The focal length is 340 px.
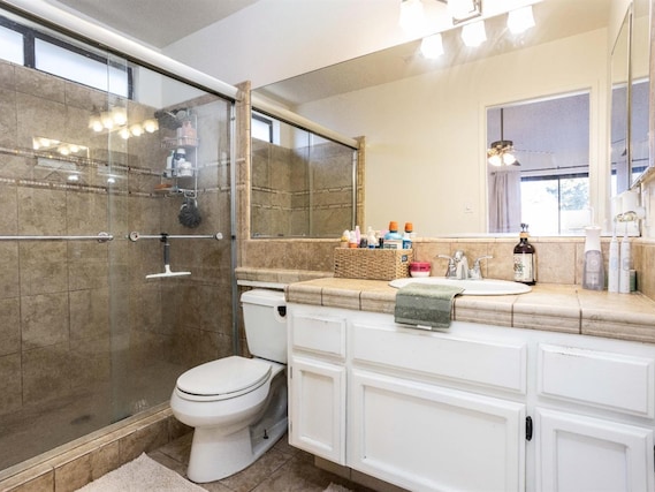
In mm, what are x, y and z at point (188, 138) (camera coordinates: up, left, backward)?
(763, 989, -2481)

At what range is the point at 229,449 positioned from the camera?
60.2 inches

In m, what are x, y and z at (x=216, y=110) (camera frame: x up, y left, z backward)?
(0.92, 0.75, -2.36)

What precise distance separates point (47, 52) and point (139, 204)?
0.96 m

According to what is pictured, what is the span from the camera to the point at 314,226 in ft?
6.87

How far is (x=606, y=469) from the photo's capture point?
2.72 feet

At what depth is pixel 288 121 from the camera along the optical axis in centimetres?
219

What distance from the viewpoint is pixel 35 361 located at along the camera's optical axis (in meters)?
2.09

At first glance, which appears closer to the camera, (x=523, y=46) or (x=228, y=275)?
(x=523, y=46)

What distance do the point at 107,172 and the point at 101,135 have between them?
0.77 ft

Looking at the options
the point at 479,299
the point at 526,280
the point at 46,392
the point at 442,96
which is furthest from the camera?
the point at 46,392

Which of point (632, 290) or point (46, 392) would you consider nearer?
point (632, 290)

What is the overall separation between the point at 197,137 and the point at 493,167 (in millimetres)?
1962

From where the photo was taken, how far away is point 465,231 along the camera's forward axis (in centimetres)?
154

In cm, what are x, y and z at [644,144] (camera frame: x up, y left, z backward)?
(29, -91, -96)

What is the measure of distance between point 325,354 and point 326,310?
162 millimetres

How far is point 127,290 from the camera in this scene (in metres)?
2.22

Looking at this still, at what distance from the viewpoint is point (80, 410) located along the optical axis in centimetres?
197

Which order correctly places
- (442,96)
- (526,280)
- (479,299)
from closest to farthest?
(479,299), (526,280), (442,96)

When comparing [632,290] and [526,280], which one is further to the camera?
[526,280]

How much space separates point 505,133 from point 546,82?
23cm

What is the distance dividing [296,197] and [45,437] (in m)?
1.77

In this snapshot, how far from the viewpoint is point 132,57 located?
182 centimetres
